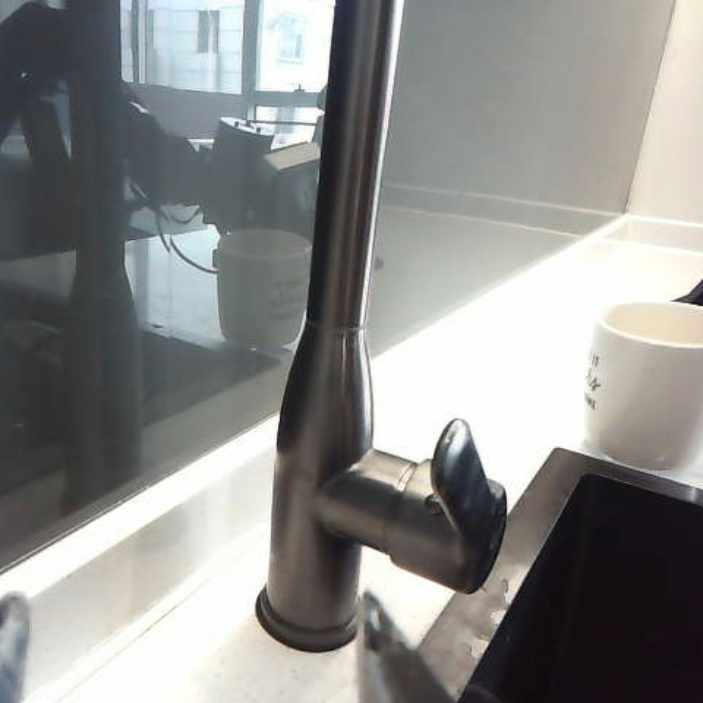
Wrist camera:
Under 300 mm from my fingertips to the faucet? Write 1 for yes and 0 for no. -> 1
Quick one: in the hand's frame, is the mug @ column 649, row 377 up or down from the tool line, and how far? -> 144 mm down
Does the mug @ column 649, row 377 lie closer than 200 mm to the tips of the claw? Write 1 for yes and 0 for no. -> 0
